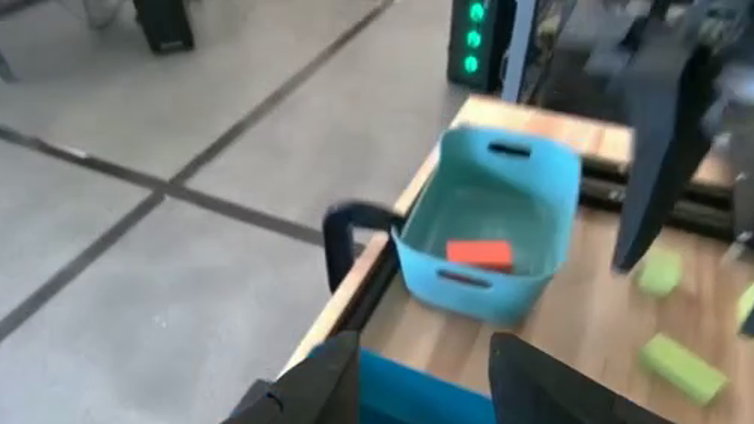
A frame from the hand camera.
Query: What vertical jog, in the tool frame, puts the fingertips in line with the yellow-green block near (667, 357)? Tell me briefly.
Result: It's 15.1 centimeters down in the gripper's frame.
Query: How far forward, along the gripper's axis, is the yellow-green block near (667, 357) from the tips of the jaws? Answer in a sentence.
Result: The remaining forward travel before the fingers are even with the yellow-green block near (667, 357) is 26.3 centimeters.
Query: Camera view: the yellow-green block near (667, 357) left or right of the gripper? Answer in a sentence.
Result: Compared with the jaws, the yellow-green block near (667, 357) is off to the right.
